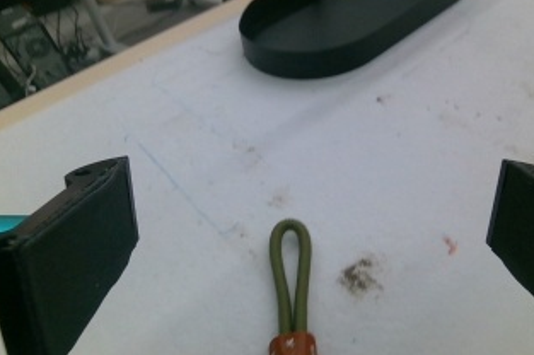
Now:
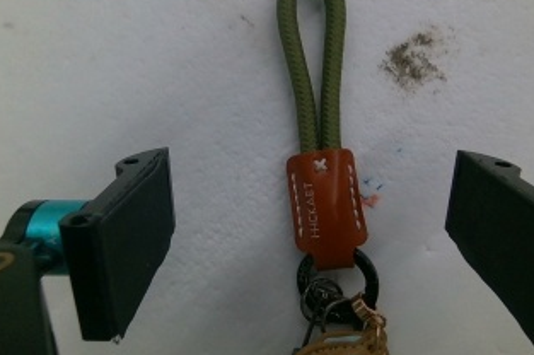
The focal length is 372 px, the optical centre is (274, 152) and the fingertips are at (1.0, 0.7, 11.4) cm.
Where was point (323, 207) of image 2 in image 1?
out of view
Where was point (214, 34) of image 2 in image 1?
[232, 263]
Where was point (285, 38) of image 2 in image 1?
[272, 260]
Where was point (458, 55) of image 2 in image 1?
[390, 272]
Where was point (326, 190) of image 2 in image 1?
out of view
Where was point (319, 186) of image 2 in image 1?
out of view
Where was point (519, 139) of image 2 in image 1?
[444, 331]
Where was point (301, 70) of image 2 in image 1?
[280, 280]
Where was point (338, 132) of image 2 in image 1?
[305, 321]
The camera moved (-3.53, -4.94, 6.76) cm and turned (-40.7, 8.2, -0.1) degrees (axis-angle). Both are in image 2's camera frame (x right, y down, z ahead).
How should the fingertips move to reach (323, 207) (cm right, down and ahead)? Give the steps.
In image 1: out of view, so can't triangulate
Estimated depth ≈ 12.2 cm
Right of the camera = (x - centre x) * depth / focal length = (323 - 274) * 12.2 / 372 = 1.6 cm
Down from the camera = (y - centre y) * depth / focal length = (207 - 152) * 12.2 / 372 = 1.8 cm
Offset = (right, down, depth) - fingertips = (1.6, 1.8, 12.2) - (1.0, 0.7, 11.4) = (0.6, 1.1, 0.8) cm
Would the fingertips close on that exact spot? maybe
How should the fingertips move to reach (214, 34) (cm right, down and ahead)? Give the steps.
In image 1: (232, 263)
Lens distortion: small
Without the rotation = (232, 263) rotated by (40.7, -8.2, 0.1) degrees = (171, -16)
Disparity in y = -16 - 34 = -50 px
Pixels from centre = -16 - 152 = -168 px
Depth = (focal length * move down - pixels from centre * move ahead) / disparity = (372 * (-4.94) - (-168) * 6.76) / (-50) = (-1837.68 - (-1135.68)) / (-50) = -702 / (-50) = 14.0 cm
Right of the camera = (x - centre x) * depth / focal length = (214 - 274) * 14.0 / 372 = -2.3 cm
Down from the camera = (y - centre y) * depth / focal length = (34 - 152) * 14.0 / 372 = -4.4 cm
Offset = (right, down, depth) - fingertips = (-2.3, -4.4, 14.0) - (1.0, 0.7, 11.4) = (-3.3, -5.1, 2.6) cm
Would the fingertips close on that exact spot? no
